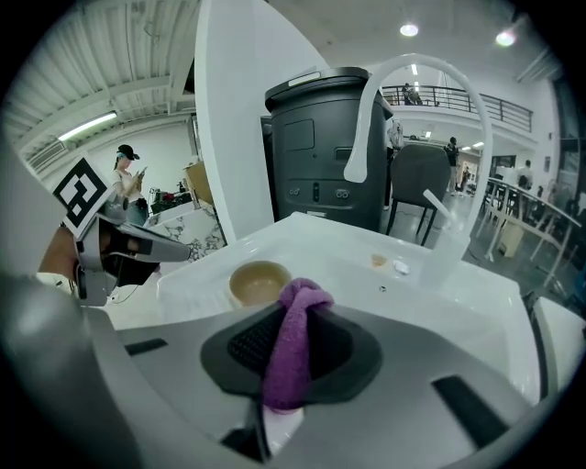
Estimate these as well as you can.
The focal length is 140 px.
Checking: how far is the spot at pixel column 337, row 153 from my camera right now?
464 mm
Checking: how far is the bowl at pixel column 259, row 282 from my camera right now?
257 mm
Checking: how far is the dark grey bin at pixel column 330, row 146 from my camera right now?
463 mm
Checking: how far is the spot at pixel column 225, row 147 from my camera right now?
453 mm
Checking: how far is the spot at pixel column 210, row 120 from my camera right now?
375 mm
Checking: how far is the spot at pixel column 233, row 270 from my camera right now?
296 mm
